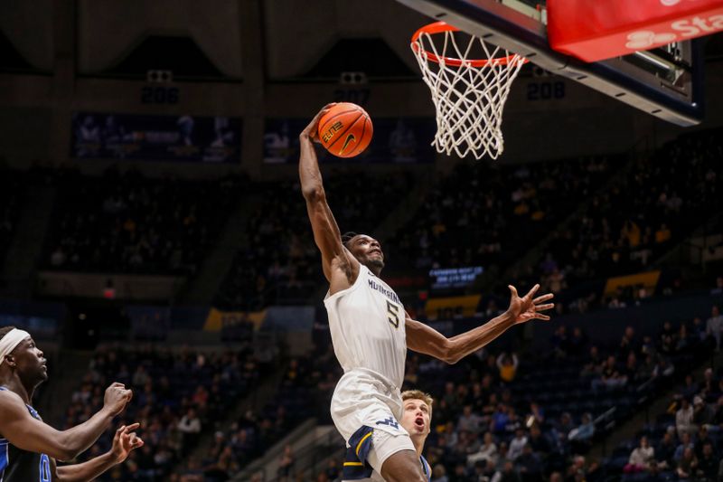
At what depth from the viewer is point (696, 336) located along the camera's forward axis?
1600cm

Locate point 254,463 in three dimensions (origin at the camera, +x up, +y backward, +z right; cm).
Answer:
(-420, -1877, -202)

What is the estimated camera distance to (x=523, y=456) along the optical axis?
14219mm

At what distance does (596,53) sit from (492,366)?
13.5 metres

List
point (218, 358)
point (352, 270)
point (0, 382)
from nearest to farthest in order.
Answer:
point (0, 382), point (352, 270), point (218, 358)

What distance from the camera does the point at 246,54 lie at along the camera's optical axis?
28469mm

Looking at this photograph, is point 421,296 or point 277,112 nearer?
point 421,296

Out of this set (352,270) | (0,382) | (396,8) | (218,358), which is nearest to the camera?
(0,382)

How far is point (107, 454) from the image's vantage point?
5336mm

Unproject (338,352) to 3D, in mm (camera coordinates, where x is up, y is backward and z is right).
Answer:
(-618, -5527, -128)

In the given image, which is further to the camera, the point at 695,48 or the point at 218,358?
the point at 218,358

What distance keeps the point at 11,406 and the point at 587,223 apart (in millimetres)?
18994

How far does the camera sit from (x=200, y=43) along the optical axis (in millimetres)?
29000

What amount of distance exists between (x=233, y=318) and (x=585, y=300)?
904 centimetres

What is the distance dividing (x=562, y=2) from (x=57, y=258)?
23263 millimetres

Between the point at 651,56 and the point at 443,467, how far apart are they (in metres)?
9.60

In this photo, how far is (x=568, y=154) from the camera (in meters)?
27.0

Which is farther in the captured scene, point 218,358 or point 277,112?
point 277,112

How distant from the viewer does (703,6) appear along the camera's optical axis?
5.17 meters

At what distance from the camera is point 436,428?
16.9 metres

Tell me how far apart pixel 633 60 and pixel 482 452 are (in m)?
9.71

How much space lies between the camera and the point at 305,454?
1788cm

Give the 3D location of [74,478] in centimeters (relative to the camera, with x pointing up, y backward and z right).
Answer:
(-126, -526, -152)
